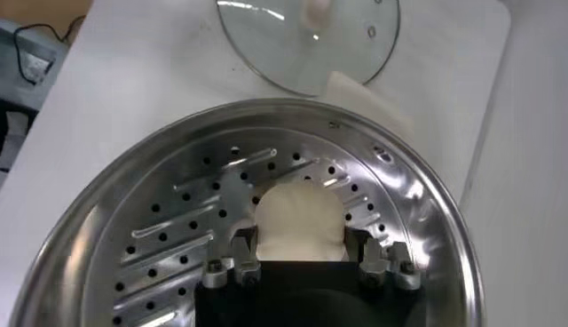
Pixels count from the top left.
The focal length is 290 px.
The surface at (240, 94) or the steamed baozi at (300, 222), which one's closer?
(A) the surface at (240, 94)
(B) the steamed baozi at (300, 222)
(B) the steamed baozi at (300, 222)
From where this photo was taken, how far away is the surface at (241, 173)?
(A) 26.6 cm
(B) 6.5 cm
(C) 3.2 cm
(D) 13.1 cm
(A) 26.6 cm
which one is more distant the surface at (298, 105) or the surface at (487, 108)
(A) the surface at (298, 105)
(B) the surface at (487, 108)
(B) the surface at (487, 108)
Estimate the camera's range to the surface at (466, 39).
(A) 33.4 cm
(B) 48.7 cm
(B) 48.7 cm
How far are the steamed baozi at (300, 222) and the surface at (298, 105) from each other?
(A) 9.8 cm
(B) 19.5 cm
(A) 9.8 cm
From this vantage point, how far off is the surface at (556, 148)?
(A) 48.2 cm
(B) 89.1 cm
(A) 48.2 cm
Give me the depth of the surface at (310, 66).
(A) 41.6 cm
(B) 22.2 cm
(A) 41.6 cm
